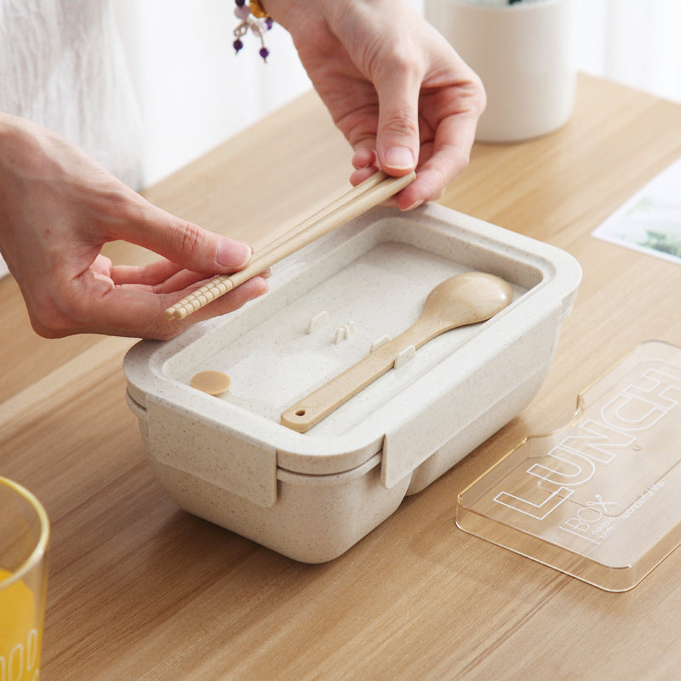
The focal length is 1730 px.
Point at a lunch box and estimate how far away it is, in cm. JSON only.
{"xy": [328, 340], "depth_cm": 76.2}
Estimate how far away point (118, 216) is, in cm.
72.2
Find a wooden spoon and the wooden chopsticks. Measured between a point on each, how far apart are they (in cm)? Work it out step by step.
Wooden spoon: pixel (431, 324), depth ≈ 75.9 cm
Wooden chopsticks: pixel (296, 239), depth ≈ 74.9 cm
Offset across the image ≈ 6.9 cm
Depth offset = 75.9 − 74.9 = 1.0 cm
Total distance = √(offset across the image² + depth offset²) = √(6.9² + 1.0²) = 7.0 cm
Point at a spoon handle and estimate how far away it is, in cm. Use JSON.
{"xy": [357, 376], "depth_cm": 72.7}
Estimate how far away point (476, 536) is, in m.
0.729
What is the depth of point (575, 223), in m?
0.934
